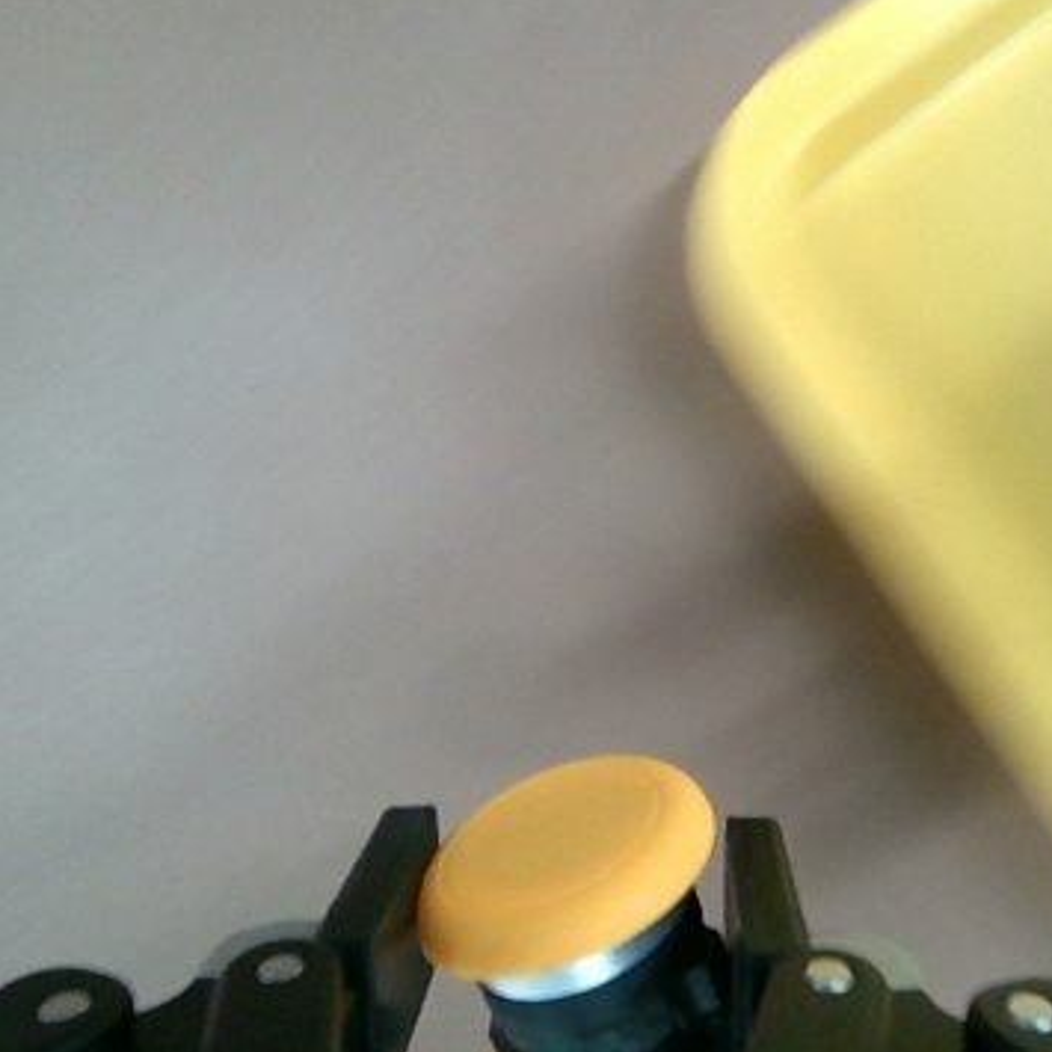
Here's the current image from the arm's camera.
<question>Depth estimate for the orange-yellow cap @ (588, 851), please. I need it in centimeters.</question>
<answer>14.1 centimeters</answer>
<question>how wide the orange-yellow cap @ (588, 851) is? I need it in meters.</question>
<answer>0.038 meters</answer>
